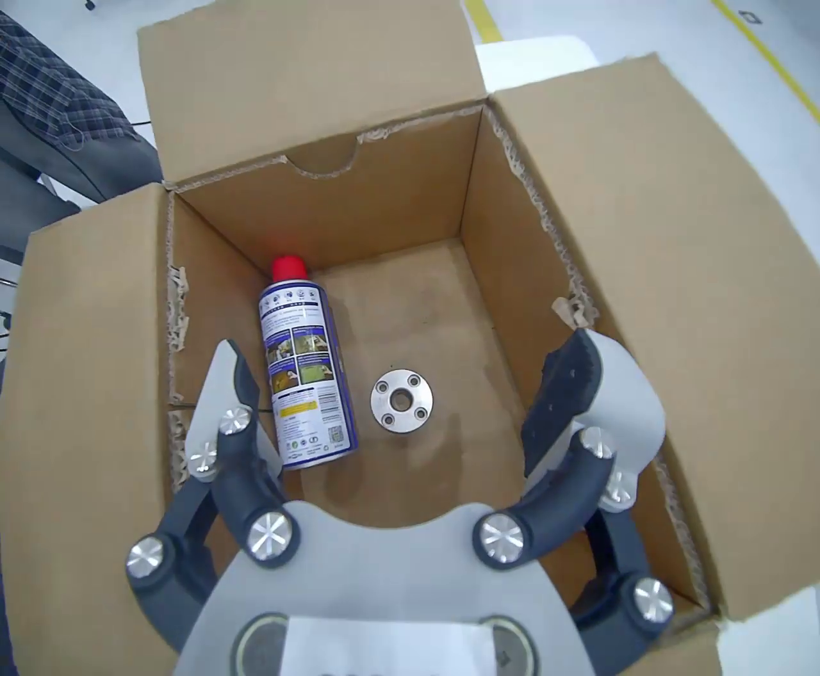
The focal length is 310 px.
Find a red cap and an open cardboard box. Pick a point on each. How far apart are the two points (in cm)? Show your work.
Red cap: pixel (289, 269), depth ~ 29.2 cm
Open cardboard box: pixel (396, 159), depth ~ 21.6 cm
Gap across the image ~ 12.2 cm
Depth gap = 29.2 - 21.6 = 7.6 cm
Straight-line distance = sqrt(gap across the image**2 + depth gap**2) = sqrt(12.2**2 + 7.6**2) = 14.4 cm
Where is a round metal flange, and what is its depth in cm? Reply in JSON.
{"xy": [401, 401], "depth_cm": 28.6}
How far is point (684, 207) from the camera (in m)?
0.151
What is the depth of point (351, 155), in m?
0.206
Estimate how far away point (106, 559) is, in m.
0.134
